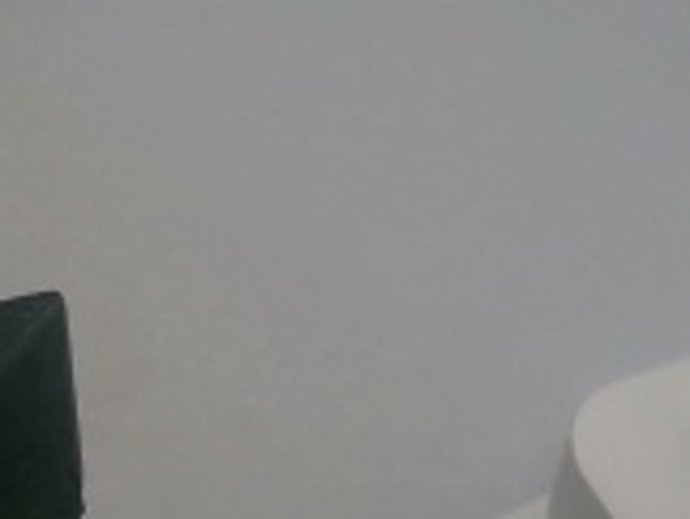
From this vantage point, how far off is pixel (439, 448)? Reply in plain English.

Pixel (439, 448) is at a depth of 18.7 centimeters.

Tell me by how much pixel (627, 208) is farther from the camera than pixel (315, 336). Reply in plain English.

Seen from the camera, pixel (627, 208) lies further off than pixel (315, 336) by about 3.7 centimeters.

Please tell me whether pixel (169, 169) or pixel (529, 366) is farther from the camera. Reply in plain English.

Between pixel (169, 169) and pixel (529, 366), the one lying at greater depth is pixel (169, 169).

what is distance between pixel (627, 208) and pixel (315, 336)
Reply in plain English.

The 3D distance between pixel (627, 208) and pixel (315, 336) comes to 9.6 centimeters.

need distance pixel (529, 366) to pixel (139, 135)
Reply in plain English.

A straight line from pixel (529, 366) to pixel (139, 135) would be 13.9 centimeters long.

